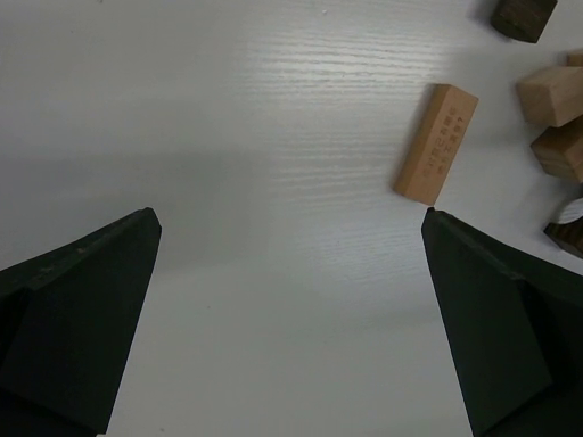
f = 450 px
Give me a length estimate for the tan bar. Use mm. 75 mm
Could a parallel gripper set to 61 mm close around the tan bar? yes
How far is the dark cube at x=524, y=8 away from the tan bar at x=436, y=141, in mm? 97 mm
